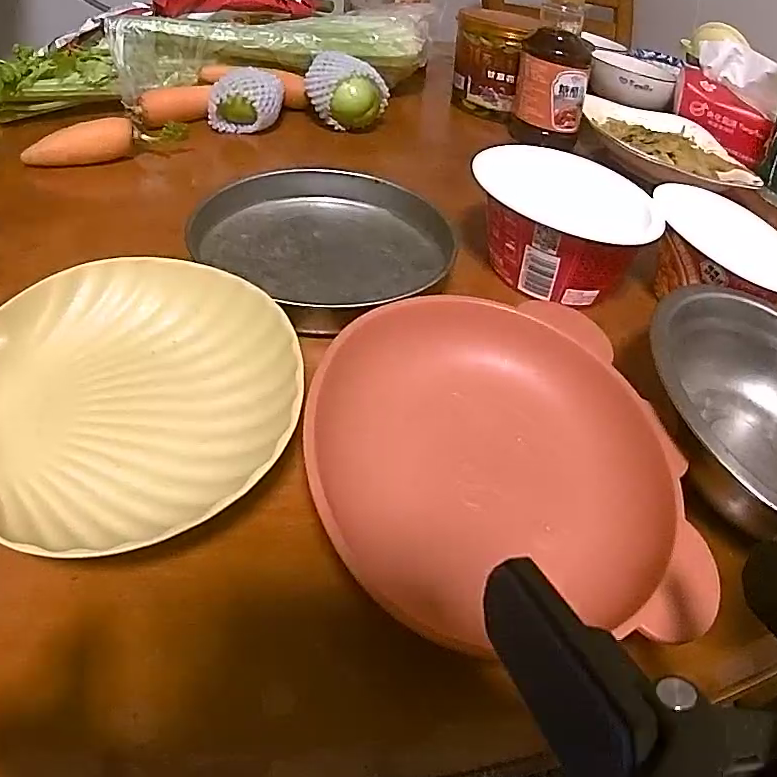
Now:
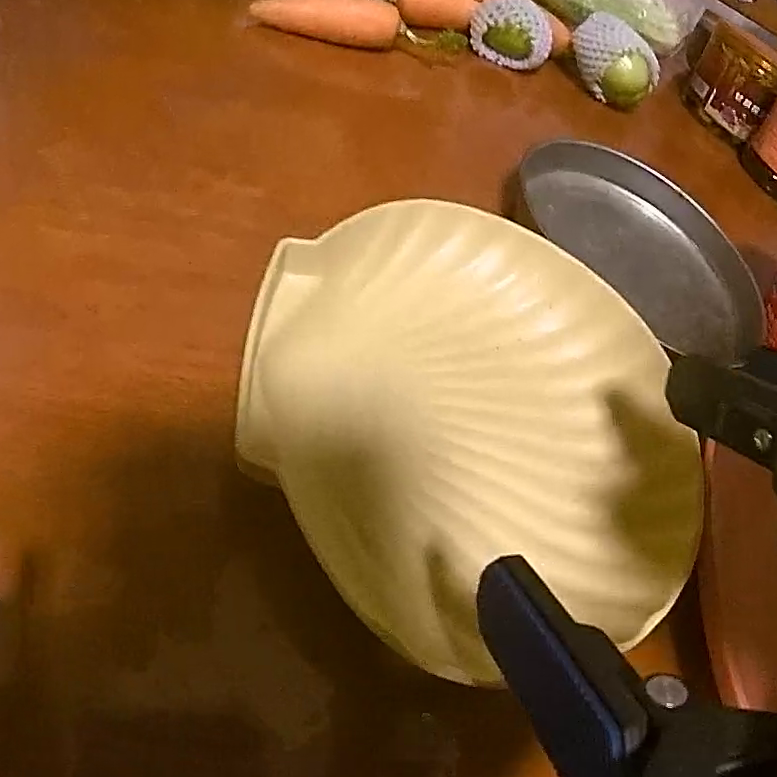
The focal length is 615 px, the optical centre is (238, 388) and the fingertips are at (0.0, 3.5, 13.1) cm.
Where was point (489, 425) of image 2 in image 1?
[131, 405]
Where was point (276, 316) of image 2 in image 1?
out of view
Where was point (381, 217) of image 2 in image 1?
[50, 284]
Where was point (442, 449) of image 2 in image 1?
[87, 429]
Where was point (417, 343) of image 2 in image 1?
[80, 365]
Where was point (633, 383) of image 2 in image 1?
[258, 344]
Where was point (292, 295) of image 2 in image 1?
out of view
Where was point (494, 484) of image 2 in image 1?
[128, 443]
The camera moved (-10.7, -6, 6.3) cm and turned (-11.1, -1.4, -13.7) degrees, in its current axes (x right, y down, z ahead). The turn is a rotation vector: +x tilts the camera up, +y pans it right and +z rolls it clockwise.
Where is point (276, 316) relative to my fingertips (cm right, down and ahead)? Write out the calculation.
Same point in image 1: out of view, so can't triangulate
Depth ≈ 17.5 cm
Right of the camera = (x - centre x) * depth / focal length = (276 - 238) * 17.5 / 615 = 1.1 cm
Down from the camera = (y - centre y) * depth / focal length = (316 - 388) * 17.5 / 615 = -2.0 cm
From the fingertips = (right, down, depth) - fingertips = (1.1, -2.0, 17.5) - (0.0, 3.5, 13.1) = (1.1, -5.5, 4.4) cm
Between the fingers? no
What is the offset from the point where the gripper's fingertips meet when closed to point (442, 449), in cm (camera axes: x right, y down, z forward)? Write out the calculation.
Same point in image 1: (87, 429)
Lens distortion: small
With the camera's turn undone = (87, 429) rotated by (11.1, 1.4, 13.7) degrees = (110, 275)
Shift in x = 110 - 442 = -332 px
Pixels from centre = 110 - 238 = -128 px
Depth = (focal length * move right - pixels from centre * move ahead) / shift = (615 * (-10.7) - (-128) * 6.3) / (-332) = (-6580.5 - (-806.4)) / (-332) = -5774.1 / (-332) = 17.4 cm
Right of the camera ≈ 6.0 cm
Down from the camera ≈ 1.8 cm
From the fingertips = (right, down, depth) - fingertips = (6.0, 1.8, 17.4) - (0.0, 3.5, 13.1) = (6.0, -1.7, 4.3) cm
Between the fingers? no
